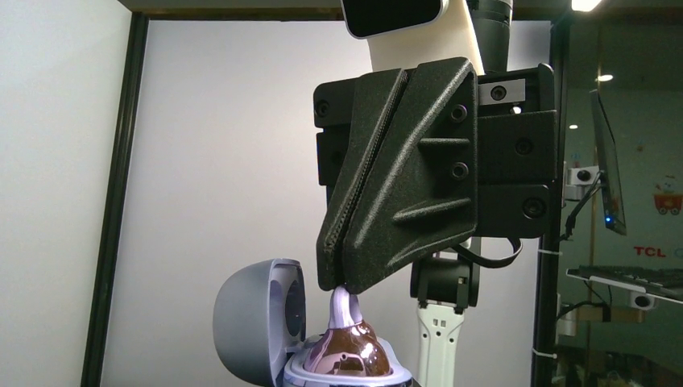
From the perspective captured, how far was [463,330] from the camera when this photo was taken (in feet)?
2.488

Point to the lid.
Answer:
[245,323]

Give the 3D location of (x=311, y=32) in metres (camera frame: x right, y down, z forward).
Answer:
(-0.082, -0.406, 0.866)

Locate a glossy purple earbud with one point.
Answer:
(352, 347)

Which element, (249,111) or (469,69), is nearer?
(469,69)

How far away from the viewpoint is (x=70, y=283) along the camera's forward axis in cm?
79.9

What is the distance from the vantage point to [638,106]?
7.834 feet

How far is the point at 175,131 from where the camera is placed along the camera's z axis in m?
0.901

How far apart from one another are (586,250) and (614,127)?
0.868 meters

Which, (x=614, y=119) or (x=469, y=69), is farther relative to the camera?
(x=614, y=119)

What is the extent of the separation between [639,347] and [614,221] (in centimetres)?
271.8

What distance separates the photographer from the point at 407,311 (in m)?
0.776

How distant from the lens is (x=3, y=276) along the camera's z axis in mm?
659

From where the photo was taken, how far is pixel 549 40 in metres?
0.778

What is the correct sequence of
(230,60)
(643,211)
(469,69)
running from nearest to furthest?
(469,69)
(230,60)
(643,211)

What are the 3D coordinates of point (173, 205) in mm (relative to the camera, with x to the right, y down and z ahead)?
(-433, 24, 885)

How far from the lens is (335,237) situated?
95 mm

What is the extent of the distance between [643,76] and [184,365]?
3168mm

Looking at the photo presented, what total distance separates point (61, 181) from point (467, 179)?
919 millimetres
